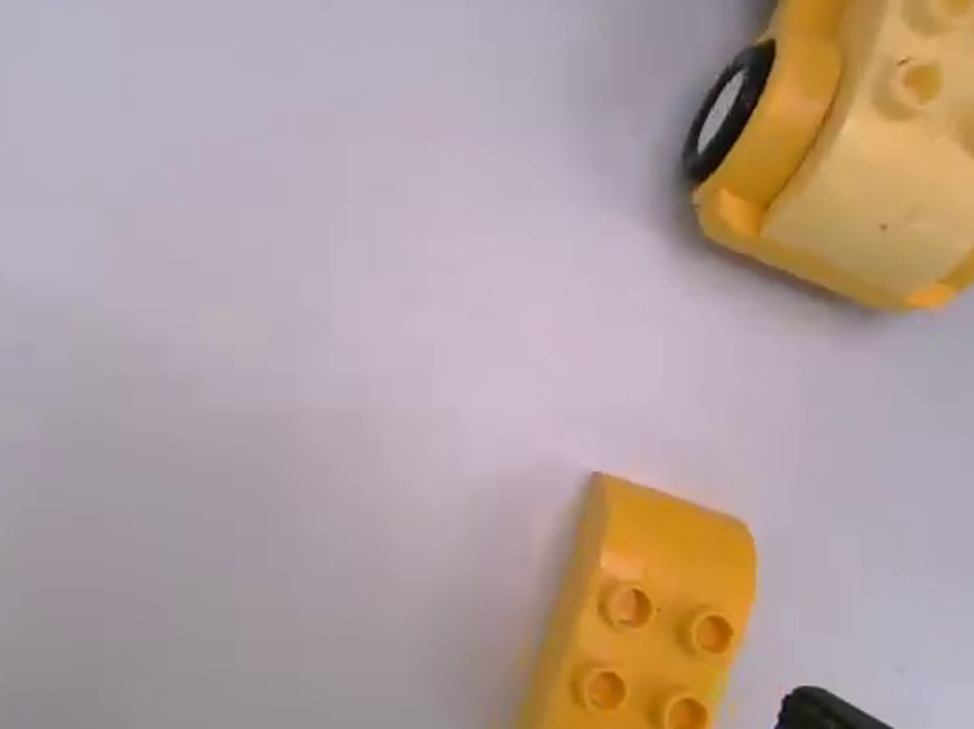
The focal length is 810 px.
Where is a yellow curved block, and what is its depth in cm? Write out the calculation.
Location: (647, 622)
Edge pixels: (552, 615), (727, 669)
Apparent size = sqrt((727 - 552)**2 + (669 - 615)**2) = 183 px
Real size ~ 3.4 cm
Depth = focal length * real size / apparent size = 810 * 3.4 / 183 = 15.0 cm
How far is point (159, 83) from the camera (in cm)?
17.0
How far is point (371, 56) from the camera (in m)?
0.172
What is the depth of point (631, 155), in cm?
17.4
